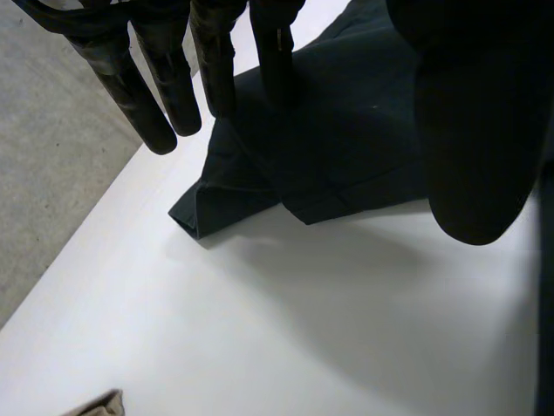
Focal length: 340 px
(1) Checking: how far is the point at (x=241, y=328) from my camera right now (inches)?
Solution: The depth is 7.8 inches.
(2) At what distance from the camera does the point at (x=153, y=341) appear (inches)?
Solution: 9.4 inches, roughly.
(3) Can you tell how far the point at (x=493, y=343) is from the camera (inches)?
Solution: Looks like 5.0 inches.
